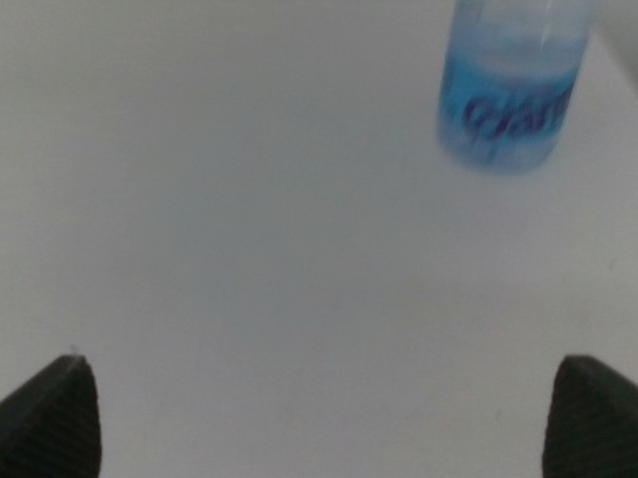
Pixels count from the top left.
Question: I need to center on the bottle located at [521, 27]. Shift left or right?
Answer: Right.

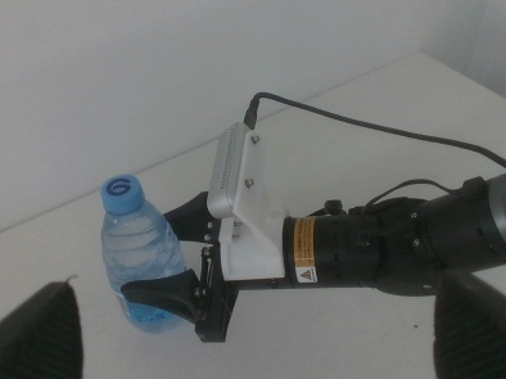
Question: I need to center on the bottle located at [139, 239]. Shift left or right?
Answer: Left.

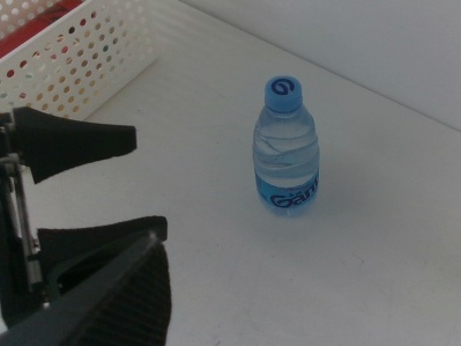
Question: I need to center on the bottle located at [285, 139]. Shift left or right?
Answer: Left.

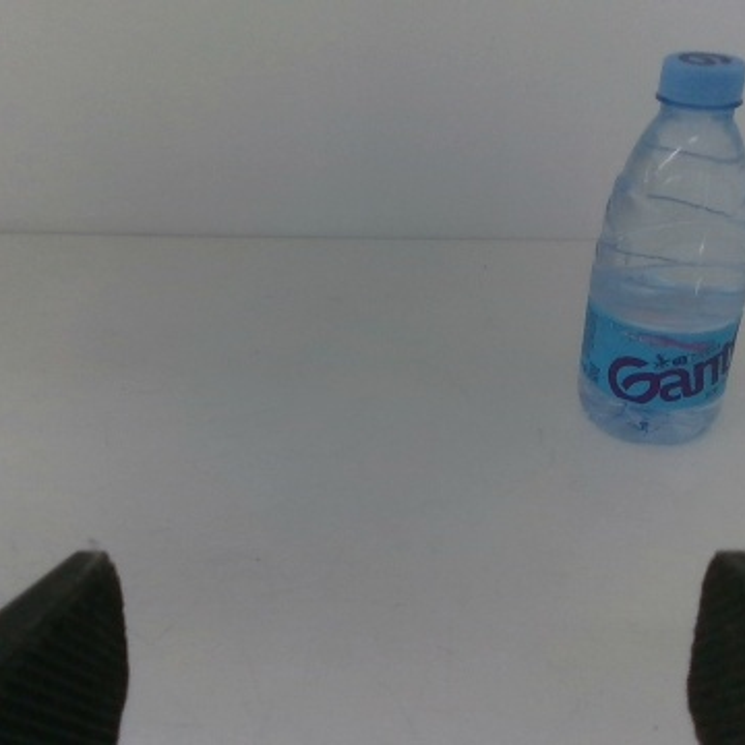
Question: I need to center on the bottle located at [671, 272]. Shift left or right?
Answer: Right.

